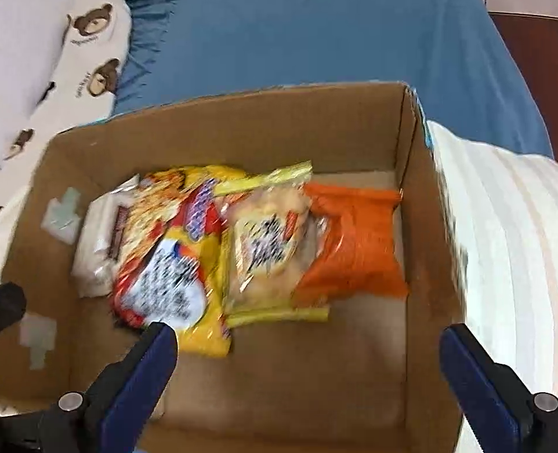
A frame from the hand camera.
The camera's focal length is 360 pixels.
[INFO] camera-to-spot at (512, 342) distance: 23.6 centimetres
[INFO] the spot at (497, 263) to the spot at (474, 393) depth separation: 18.9 centimetres
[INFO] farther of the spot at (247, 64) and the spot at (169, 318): the spot at (247, 64)
